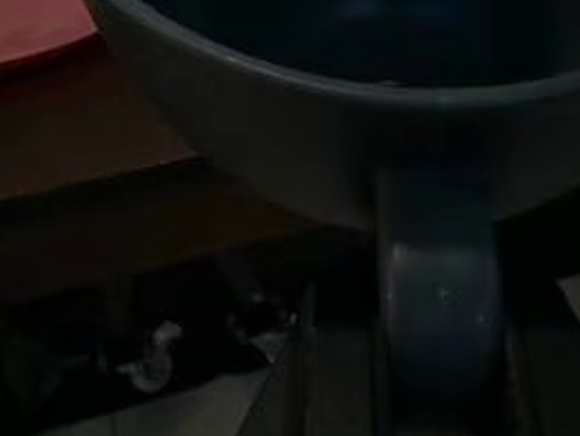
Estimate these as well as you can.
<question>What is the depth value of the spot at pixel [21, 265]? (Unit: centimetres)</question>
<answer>Around 48.7cm.</answer>
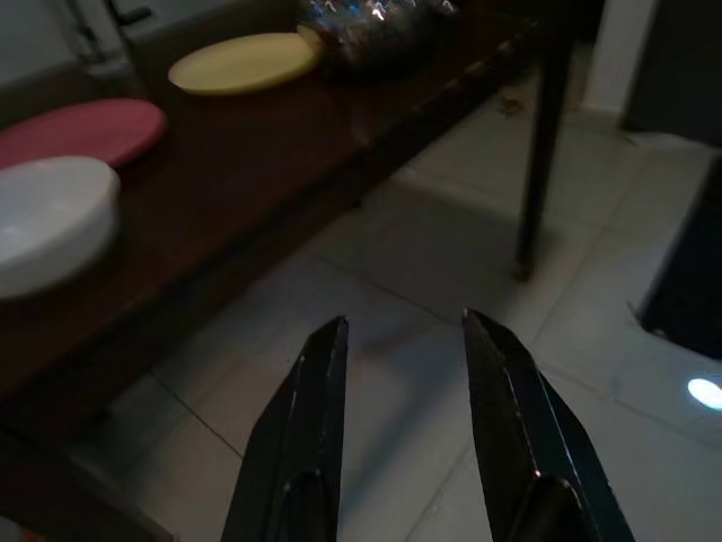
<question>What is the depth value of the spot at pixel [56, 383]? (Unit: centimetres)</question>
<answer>Around 28.1cm.</answer>
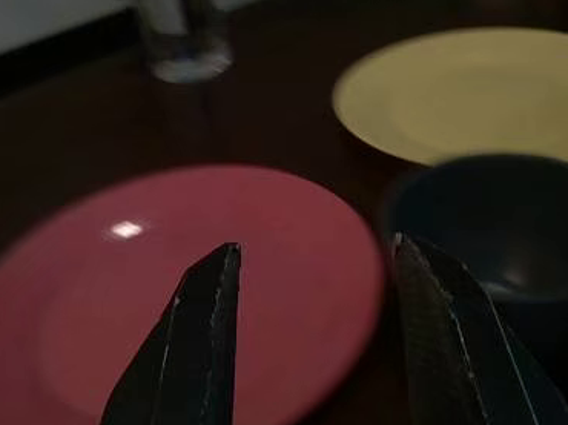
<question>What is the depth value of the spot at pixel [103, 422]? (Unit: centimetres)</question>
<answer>Around 7.3cm.</answer>
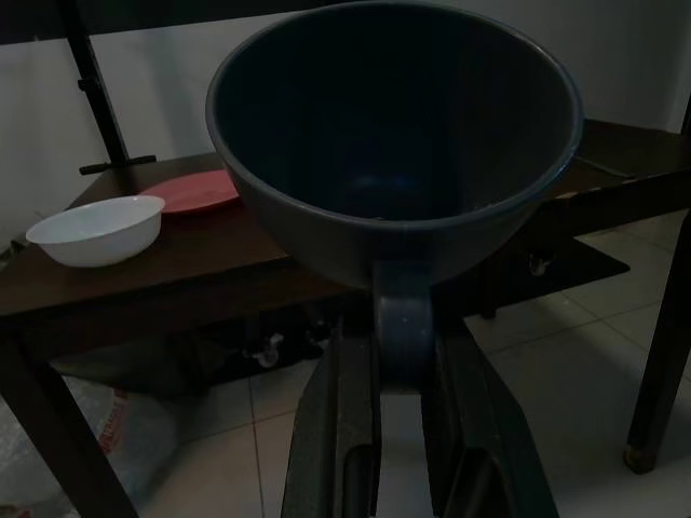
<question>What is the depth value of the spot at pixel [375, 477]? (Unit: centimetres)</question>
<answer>Around 7.2cm.</answer>
